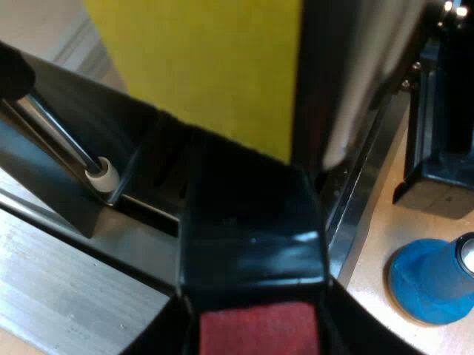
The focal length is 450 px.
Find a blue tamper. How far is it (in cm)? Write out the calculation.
Location: (433, 277)
Edge pixels: (430, 239), (430, 324)
Span in the image = 324 − 239 = 85 px
Physical span ≈ 5.0 cm
Distance = focal length × physical span / span in the image = 450 × 5.0 / 85 = 26.5 cm
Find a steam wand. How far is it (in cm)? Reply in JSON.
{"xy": [59, 137], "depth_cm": 19.1}
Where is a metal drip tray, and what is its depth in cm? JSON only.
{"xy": [67, 296], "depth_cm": 23.6}
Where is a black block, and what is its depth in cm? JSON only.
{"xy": [444, 148], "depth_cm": 11.6}
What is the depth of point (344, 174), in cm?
24.9
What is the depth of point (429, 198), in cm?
12.1
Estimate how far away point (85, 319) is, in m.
0.231
